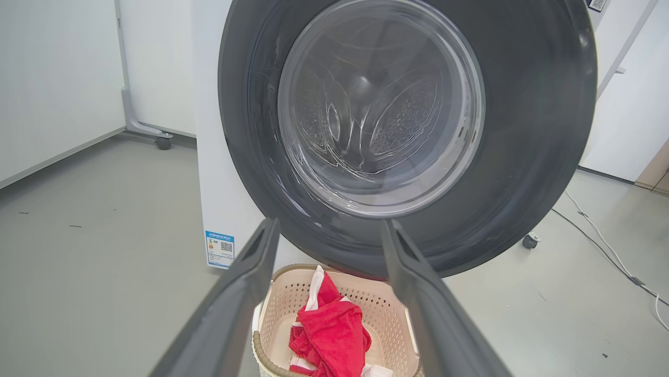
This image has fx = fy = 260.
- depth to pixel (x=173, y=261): 59.7 cm
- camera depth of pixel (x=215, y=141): 42.7 cm
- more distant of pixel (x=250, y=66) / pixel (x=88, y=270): pixel (x=88, y=270)
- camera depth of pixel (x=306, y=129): 41.7 cm
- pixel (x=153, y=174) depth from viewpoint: 85.6 cm
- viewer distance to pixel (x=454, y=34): 34.3 cm
